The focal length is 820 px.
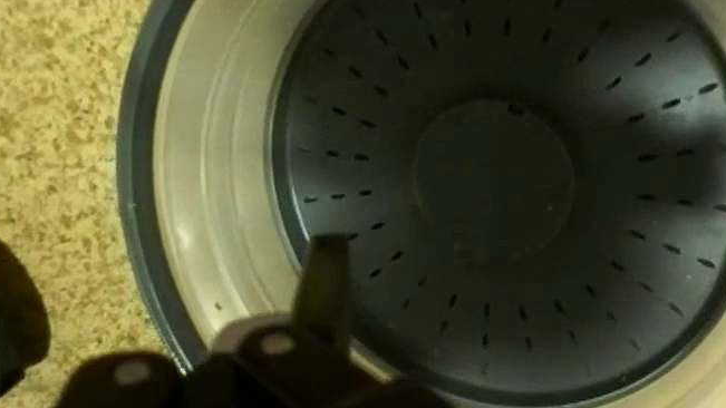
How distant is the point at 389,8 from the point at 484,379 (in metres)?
0.173

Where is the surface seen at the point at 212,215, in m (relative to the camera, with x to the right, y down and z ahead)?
(-0.062, 0.005, 0.346)

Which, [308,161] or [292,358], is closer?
[292,358]

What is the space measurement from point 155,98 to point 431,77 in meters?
0.109

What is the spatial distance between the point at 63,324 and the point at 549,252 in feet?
0.976

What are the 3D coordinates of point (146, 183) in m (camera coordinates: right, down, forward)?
(-0.083, -0.008, 0.323)

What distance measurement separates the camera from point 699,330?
0.332m

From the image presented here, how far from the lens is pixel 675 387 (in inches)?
13.76

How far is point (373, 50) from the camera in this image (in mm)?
337

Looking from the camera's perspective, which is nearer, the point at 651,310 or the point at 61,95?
the point at 651,310

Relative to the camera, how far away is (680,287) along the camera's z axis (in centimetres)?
32.8

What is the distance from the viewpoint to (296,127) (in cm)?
36.4

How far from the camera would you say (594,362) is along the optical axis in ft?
1.160

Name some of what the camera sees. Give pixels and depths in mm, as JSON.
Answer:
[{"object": "colander", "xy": [492, 180], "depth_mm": 344}]

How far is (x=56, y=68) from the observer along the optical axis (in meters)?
0.429

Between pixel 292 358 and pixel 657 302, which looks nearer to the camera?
pixel 292 358

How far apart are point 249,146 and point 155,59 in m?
0.065

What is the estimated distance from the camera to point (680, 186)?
313 millimetres
